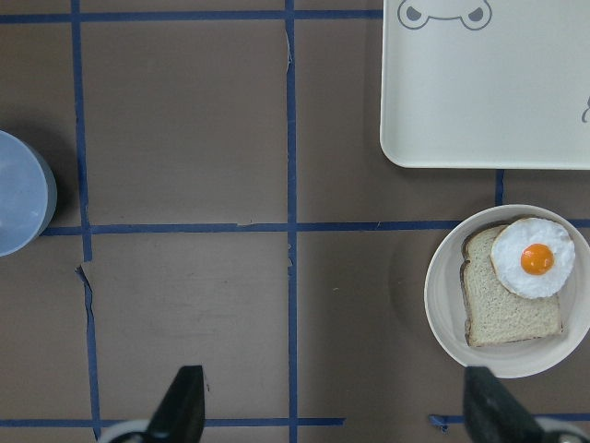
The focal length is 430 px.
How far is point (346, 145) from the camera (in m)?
0.488
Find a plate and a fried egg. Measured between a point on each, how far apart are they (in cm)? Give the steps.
Plate: pixel (511, 360), depth ≈ 49.6 cm
Fried egg: pixel (533, 254), depth ≈ 47.0 cm
Gap in the image plane ≈ 12.6 cm
Depth gap = 49.6 - 47.0 = 2.6 cm
Total distance = sqrt(gap in the image plane^2 + depth gap^2) = sqrt(12.6^2 + 2.6^2) = 12.9 cm
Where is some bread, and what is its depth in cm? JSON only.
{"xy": [501, 317], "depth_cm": 48.7}
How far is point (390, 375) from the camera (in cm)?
51.2
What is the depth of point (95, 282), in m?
0.500
